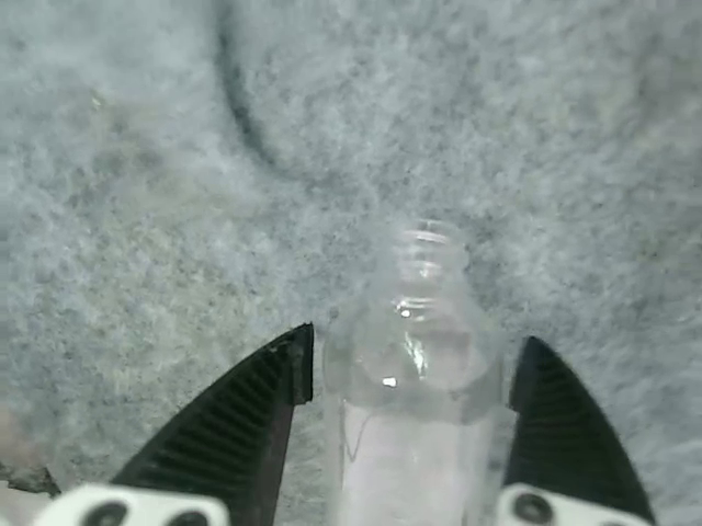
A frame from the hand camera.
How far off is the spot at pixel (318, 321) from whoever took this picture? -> 14.2 cm.
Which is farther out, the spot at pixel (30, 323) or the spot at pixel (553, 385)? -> The spot at pixel (30, 323).
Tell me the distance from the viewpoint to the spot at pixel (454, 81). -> 11.7 cm.
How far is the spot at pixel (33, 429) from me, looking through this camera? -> 16.7 cm.
